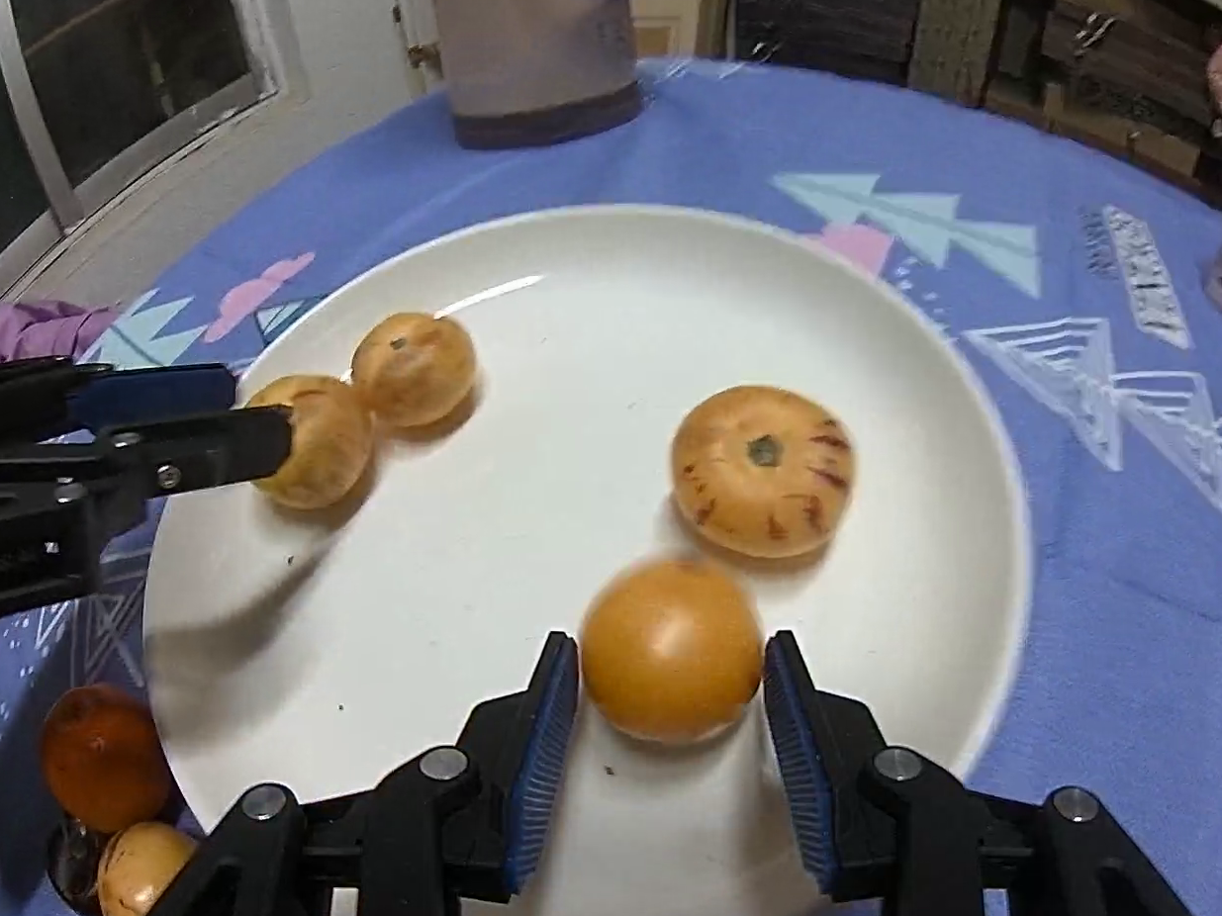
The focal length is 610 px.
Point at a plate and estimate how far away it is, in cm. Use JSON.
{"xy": [323, 650], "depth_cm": 15.1}
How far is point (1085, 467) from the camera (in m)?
0.185
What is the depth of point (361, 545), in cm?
17.2
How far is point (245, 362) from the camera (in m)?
0.250
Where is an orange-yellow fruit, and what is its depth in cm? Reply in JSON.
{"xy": [669, 645], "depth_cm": 10.5}
